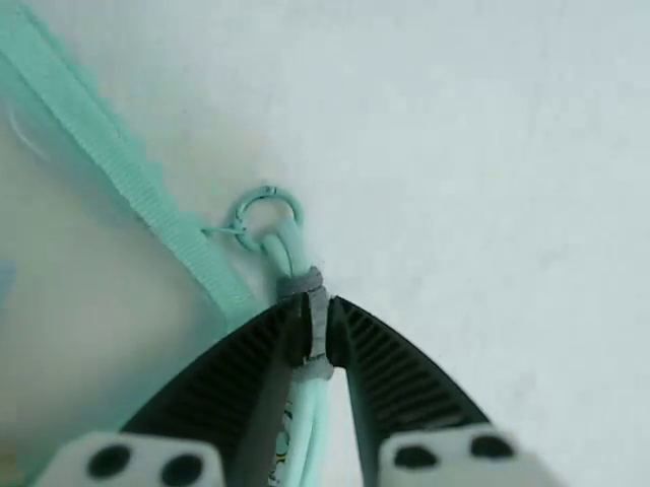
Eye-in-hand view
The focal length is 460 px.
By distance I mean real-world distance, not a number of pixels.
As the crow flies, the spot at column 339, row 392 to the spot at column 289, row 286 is 0.04 metres.
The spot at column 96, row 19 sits 0.15 metres from the camera.
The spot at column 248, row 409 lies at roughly 0.09 metres from the camera.
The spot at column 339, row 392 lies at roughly 0.16 metres from the camera.
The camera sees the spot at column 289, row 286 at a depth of 0.15 metres.
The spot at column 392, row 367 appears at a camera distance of 0.10 metres.
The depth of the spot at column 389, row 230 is 0.16 metres.
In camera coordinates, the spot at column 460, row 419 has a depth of 0.09 metres.
